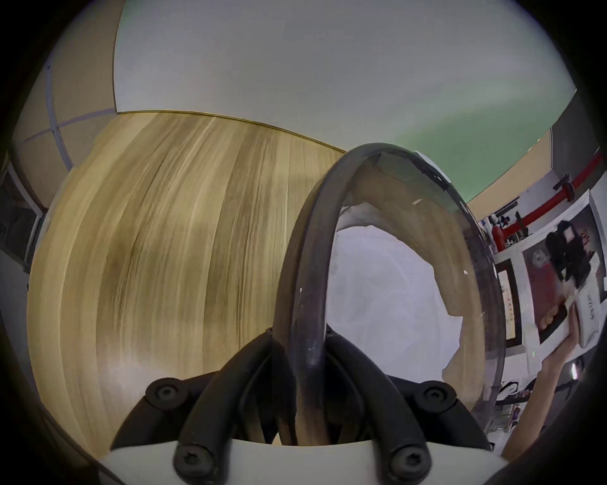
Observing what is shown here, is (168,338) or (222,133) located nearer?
(168,338)

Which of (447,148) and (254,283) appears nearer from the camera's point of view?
(254,283)

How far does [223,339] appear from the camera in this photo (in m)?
0.16

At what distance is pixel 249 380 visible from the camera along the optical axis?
52mm

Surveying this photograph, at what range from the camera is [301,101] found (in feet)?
0.91

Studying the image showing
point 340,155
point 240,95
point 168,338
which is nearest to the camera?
point 168,338

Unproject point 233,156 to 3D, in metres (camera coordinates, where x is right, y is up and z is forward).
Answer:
(-0.116, 0.143, 0.259)

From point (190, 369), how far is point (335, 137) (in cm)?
46.5

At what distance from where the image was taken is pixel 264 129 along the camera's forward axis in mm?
319

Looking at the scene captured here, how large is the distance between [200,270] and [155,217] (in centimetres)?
9.5

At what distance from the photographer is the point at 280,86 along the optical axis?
24.6cm

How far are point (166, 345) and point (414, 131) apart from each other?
1.862 ft

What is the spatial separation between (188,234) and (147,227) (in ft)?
0.19

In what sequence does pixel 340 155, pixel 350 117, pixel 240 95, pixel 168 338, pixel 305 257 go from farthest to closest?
pixel 340 155, pixel 350 117, pixel 240 95, pixel 168 338, pixel 305 257

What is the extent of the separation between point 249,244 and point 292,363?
16.8cm

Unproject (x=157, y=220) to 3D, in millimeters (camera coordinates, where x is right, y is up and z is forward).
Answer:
(-180, 28, 174)

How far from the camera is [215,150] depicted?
251mm

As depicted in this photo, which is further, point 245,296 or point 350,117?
point 350,117

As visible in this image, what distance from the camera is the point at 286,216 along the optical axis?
0.25 metres

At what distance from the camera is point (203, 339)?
14.8 centimetres

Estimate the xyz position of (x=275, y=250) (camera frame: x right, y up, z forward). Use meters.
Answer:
(-0.035, -0.009, 0.222)

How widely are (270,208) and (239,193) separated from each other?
5.0 cm

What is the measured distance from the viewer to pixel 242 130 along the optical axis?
294 mm
